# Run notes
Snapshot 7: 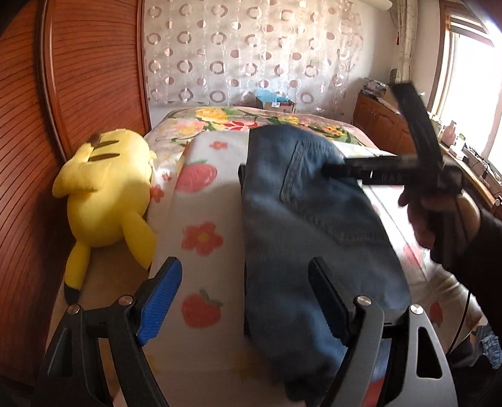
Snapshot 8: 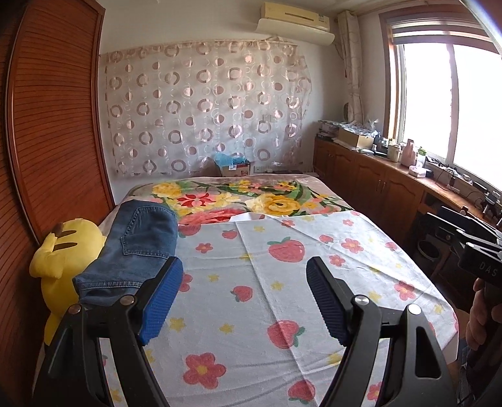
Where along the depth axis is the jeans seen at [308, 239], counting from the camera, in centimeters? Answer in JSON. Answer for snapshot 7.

{"result_cm": 15}

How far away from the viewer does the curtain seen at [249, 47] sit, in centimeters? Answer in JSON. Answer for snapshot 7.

{"result_cm": 148}

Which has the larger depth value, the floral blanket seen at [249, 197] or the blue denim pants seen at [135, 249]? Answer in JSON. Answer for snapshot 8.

{"result": "floral blanket"}

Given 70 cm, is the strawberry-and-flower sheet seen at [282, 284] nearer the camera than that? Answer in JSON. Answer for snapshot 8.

{"result": true}

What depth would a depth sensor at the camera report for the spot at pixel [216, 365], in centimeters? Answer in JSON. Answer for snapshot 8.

{"result_cm": 19}

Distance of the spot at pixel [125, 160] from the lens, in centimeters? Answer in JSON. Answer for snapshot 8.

{"result_cm": 184}

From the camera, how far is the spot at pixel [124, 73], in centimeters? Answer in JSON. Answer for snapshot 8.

{"result_cm": 140}

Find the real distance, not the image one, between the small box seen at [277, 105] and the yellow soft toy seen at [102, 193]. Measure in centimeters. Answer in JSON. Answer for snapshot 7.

{"result_cm": 176}

